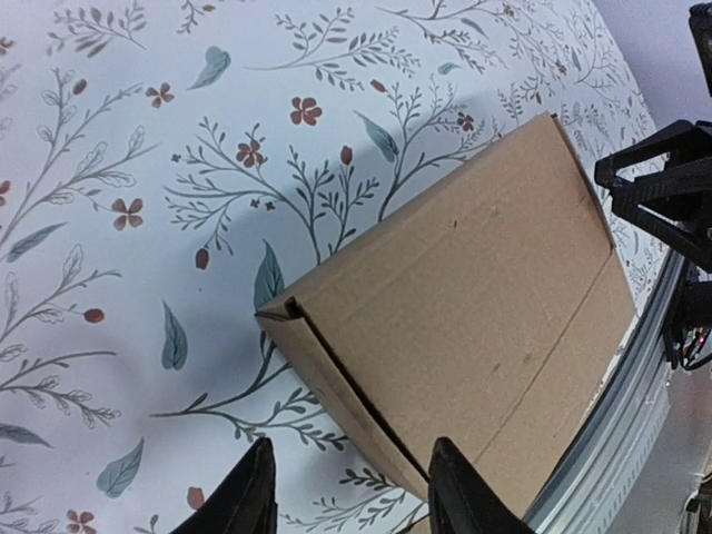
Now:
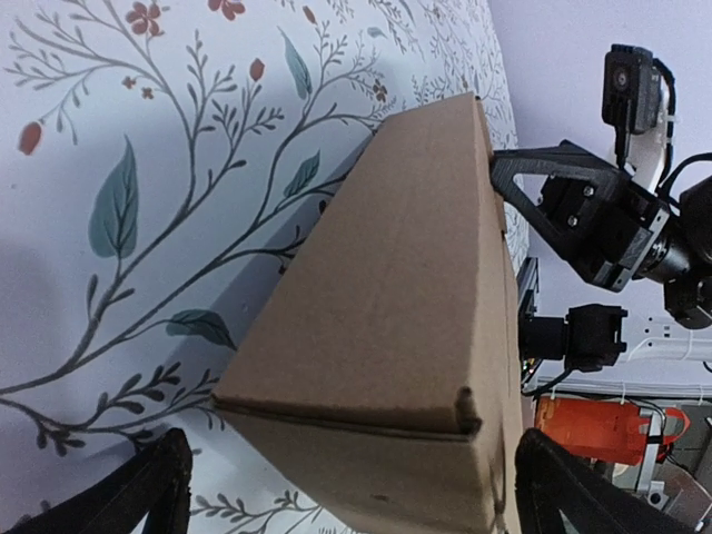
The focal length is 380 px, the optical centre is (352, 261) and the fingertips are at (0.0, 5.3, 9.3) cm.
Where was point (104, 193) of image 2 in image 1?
[258, 279]
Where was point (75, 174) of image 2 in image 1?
[237, 273]
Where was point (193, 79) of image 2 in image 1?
[299, 183]
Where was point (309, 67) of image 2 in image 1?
[391, 132]
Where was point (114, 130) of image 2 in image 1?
[255, 238]
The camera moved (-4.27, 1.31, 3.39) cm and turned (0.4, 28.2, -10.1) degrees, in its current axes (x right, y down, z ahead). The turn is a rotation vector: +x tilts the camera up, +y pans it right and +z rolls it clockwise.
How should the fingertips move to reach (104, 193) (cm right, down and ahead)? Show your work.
In image 1: (258, 279)
Lens distortion: too large to triangulate
Estimated depth ≈ 8.2 cm
Right of the camera ≈ -6.4 cm
Down from the camera ≈ -1.8 cm
From the fingertips = (right, down, depth) - fingertips = (-6.4, -1.8, 8.2) - (0.0, 5.3, 9.3) = (-6.4, -7.1, -1.1) cm
Would the fingertips close on that exact spot? no
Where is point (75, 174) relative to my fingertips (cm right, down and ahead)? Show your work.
In image 1: (237, 273)
Lens distortion: too large to triangulate
Estimated depth ≈ 7.5 cm
Right of the camera ≈ -6.9 cm
Down from the camera ≈ -2.2 cm
From the fingertips = (right, down, depth) - fingertips = (-6.9, -2.2, 7.5) - (0.0, 5.3, 9.3) = (-6.9, -7.5, -1.8) cm
Would the fingertips close on that exact spot? no
